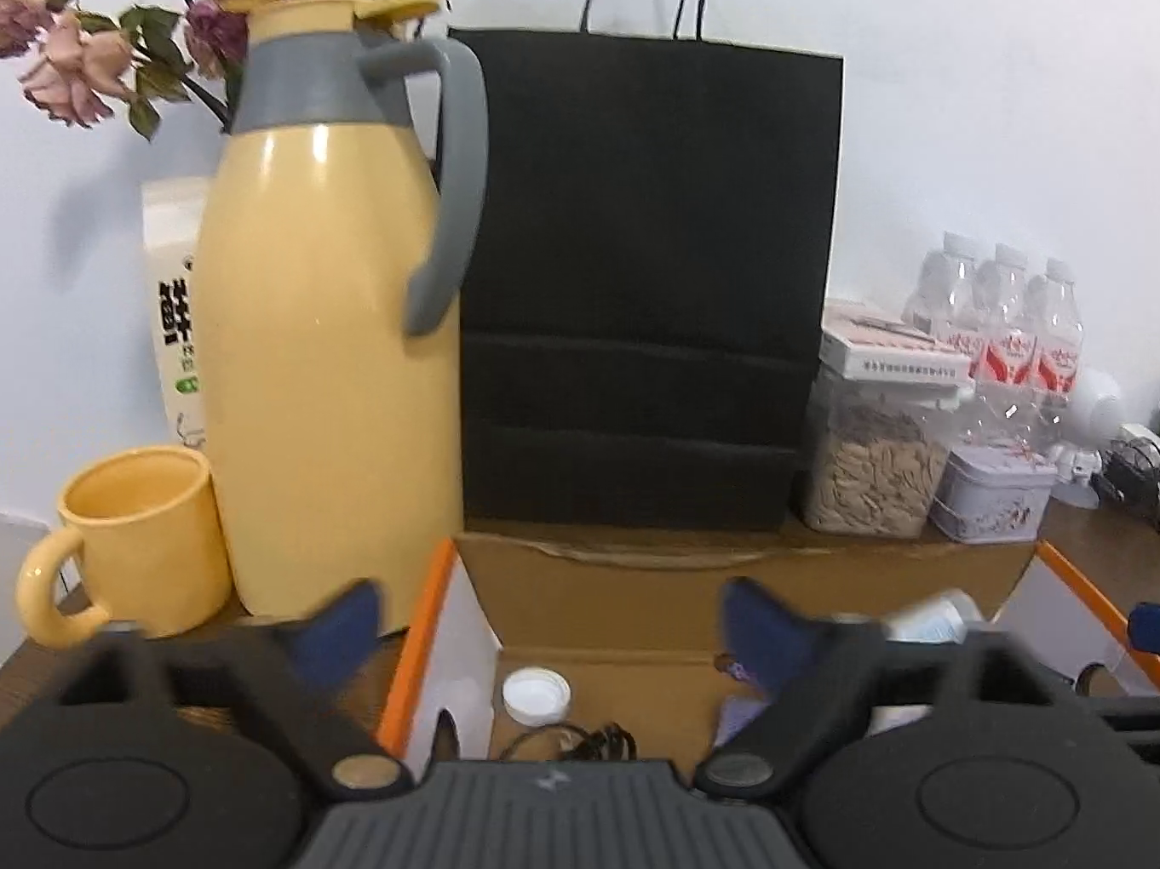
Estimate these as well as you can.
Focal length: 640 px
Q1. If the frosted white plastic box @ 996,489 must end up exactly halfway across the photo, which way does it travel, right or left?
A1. left

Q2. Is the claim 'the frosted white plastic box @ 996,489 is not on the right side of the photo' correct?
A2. no

